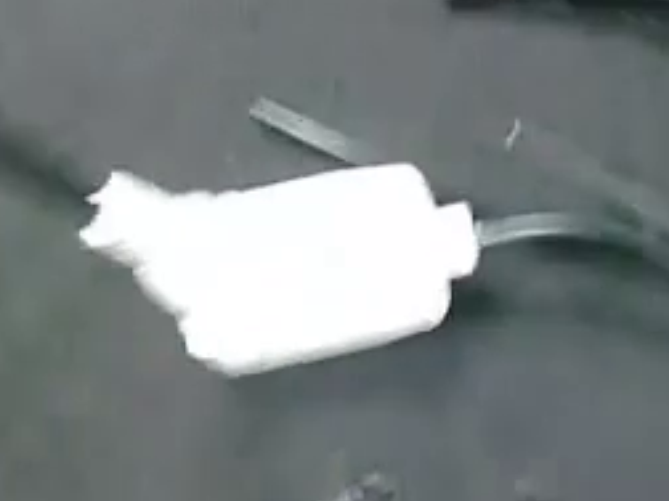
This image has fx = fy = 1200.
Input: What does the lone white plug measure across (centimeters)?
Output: 3.7
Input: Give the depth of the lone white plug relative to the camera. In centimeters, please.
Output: 23.4
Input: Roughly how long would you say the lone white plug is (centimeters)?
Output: 7.1
